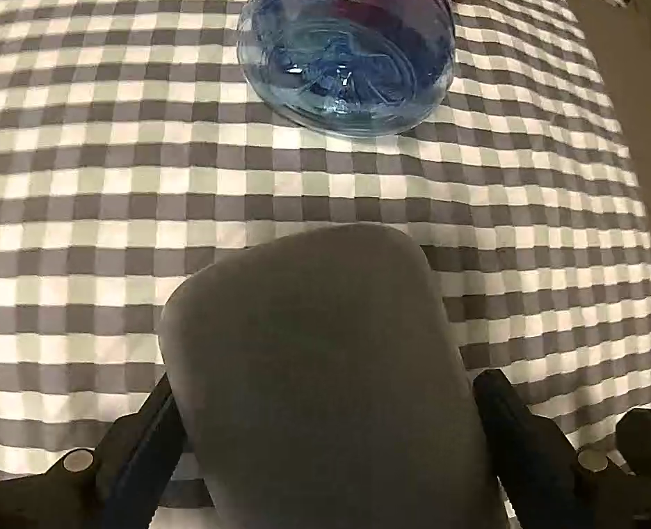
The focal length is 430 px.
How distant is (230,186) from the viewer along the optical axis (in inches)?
5.64

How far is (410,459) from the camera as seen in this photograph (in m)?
0.08

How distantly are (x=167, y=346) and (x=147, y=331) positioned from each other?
0.04 m

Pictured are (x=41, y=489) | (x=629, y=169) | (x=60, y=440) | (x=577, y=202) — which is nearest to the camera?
(x=41, y=489)

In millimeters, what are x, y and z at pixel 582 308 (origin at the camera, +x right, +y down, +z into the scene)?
(120, 21, 174)

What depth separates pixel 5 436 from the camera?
0.340ft

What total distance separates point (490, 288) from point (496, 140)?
70 millimetres

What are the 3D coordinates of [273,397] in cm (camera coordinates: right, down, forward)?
(-1.0, 2.5, 7.9)

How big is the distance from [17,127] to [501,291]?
202 mm

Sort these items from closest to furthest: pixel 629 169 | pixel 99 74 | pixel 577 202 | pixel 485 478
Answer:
pixel 485 478 < pixel 99 74 < pixel 577 202 < pixel 629 169

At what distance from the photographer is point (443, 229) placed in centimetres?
16.1

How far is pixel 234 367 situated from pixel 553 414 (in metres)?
0.15

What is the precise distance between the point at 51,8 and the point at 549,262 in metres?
0.25

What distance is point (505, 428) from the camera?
87 millimetres

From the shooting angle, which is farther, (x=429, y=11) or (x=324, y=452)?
(x=429, y=11)

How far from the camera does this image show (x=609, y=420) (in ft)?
0.55

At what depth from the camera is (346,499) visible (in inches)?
2.90

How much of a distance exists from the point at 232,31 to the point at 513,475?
7.17 inches

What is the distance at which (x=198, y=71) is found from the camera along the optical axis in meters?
0.15

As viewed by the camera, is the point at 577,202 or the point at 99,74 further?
the point at 577,202

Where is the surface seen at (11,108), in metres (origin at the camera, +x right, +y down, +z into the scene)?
(-0.123, -0.060, 0.125)

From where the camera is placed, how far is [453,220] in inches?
6.43

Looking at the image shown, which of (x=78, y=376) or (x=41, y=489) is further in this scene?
(x=78, y=376)
